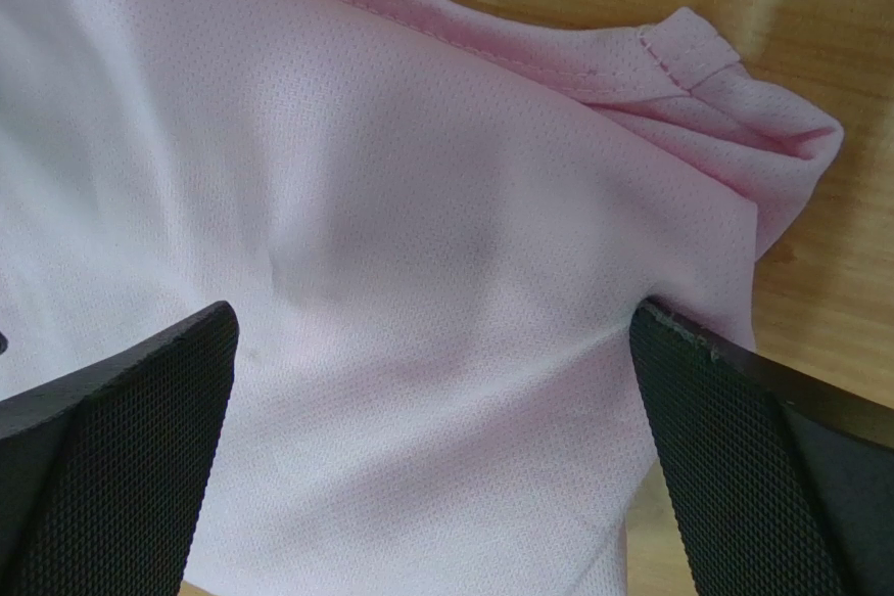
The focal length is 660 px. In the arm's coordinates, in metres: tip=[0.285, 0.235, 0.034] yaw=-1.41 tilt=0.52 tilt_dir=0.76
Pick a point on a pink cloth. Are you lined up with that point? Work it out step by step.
Pink cloth: pixel (350, 156)
Going straight down, the gripper lands at: (448, 291)
Error right in the image ≈ -0.022 m
Error up in the image ≈ 0.032 m
Image right, in the arm's axes = (cos(yaw), sin(yaw)) = (cos(-1.41), sin(-1.41)) = (0.160, -0.987)
Image up, in the arm's axes = (-sin(yaw), cos(yaw)) = (0.987, 0.160)
Move = error right * image right + error up * image up = -0.022 * (0.160, -0.987) + 0.032 * (0.987, 0.160) = (0.028, 0.027) m
Target = tip + move = (0.285, 0.235) + (0.028, 0.027) = (0.313, 0.262) m
Distance to move = sqrt(0.028^2 + 0.027^2) = 0.039 m
Lined up (within 0.02 m)? 0.039 >= 0.02, so no
